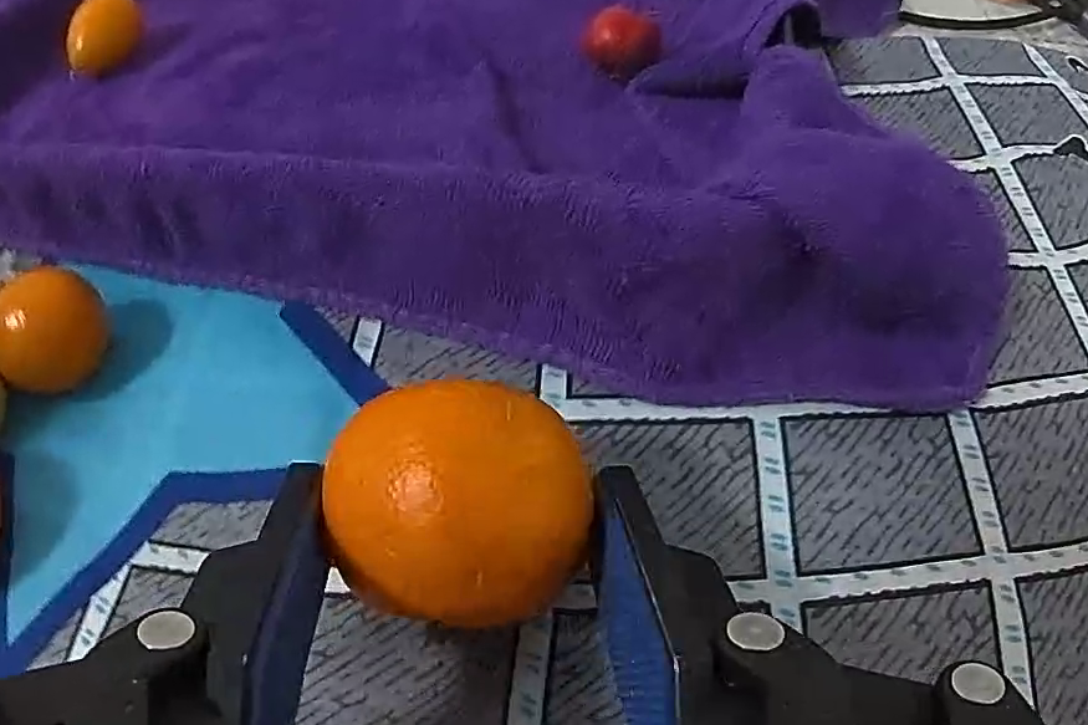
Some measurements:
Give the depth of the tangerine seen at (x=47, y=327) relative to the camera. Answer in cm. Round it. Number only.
16

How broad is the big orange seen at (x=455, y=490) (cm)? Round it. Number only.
4

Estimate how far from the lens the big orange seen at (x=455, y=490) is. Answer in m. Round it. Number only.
0.10

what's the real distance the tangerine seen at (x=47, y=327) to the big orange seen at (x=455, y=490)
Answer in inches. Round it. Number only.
5

